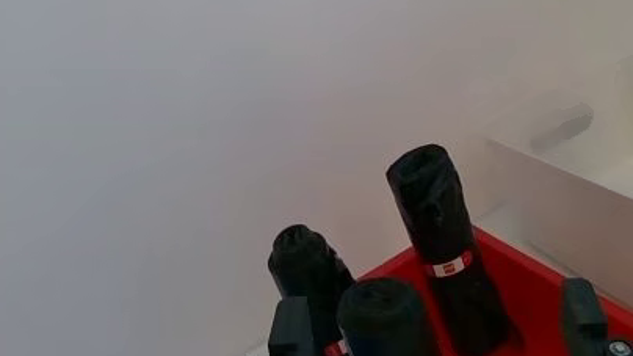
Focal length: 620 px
- Let me know the depth of the black cylinder at (423, 178). Report lengths in centimeters. Digits only.
= 39.8
- Does the black cylinder at (423, 178) fit in 8 centimeters of space side to side?
= Yes
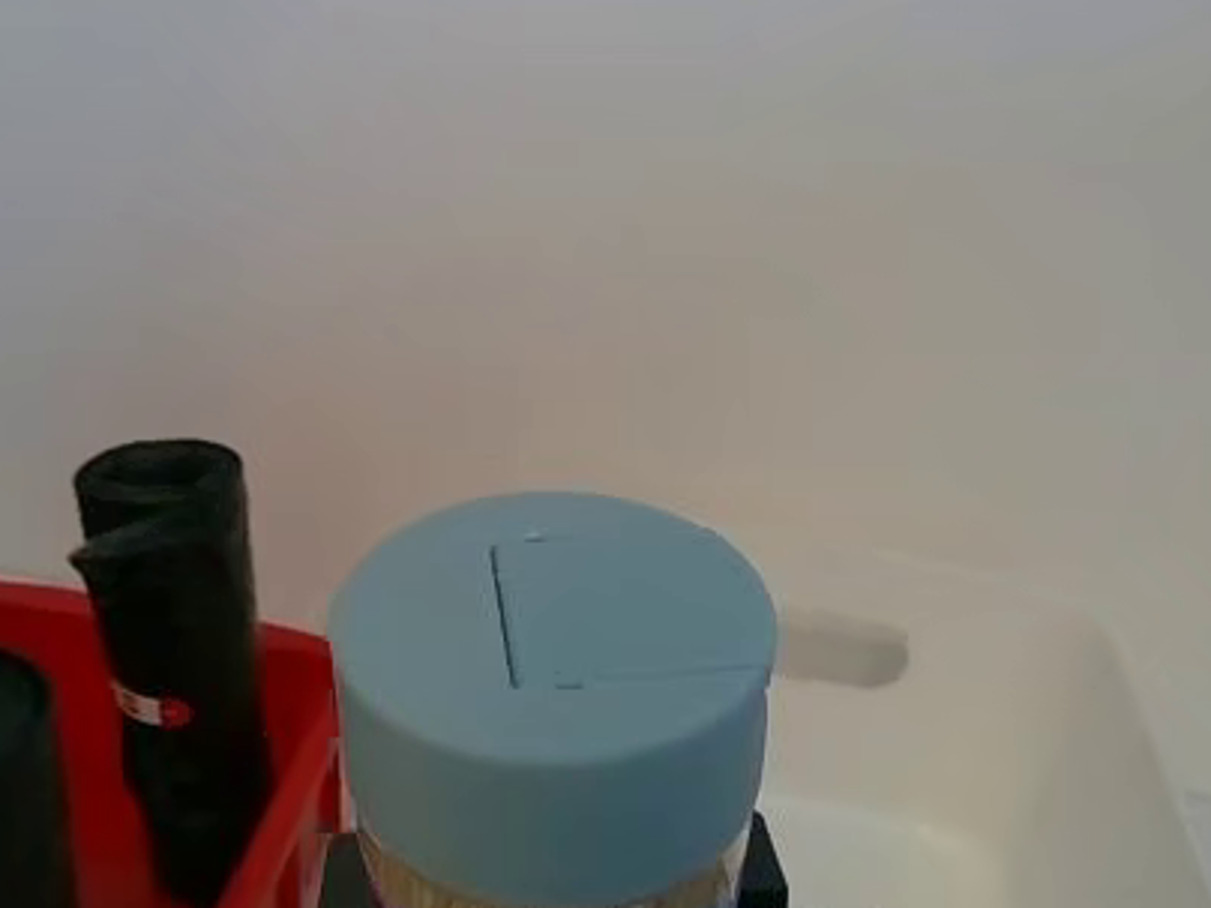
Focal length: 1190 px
- Let me know the depth of the black cylinder at (160, 558). Report lengths in centimeters. Digits only.
= 32.2
